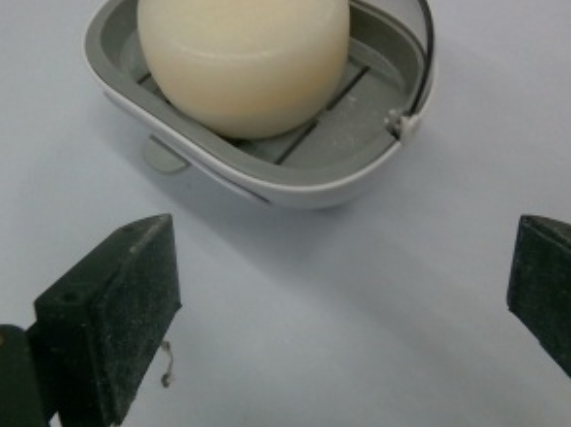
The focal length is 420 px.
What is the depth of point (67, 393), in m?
0.066
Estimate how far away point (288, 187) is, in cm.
12.3
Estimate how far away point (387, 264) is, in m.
0.160
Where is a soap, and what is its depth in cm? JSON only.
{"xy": [243, 41], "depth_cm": 12.0}
